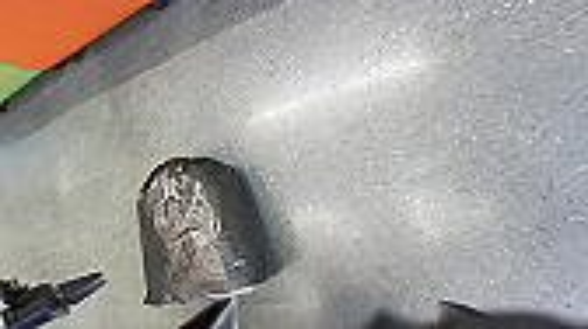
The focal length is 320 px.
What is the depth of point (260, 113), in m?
0.79
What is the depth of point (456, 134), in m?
0.60
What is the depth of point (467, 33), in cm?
59.2
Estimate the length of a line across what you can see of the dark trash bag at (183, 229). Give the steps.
Actual span ≈ 26.6 cm
Opposite edges: (140, 234), (255, 222)
Span in pixels = √((255 - 140)² + (234 - 222)²) = 116 px
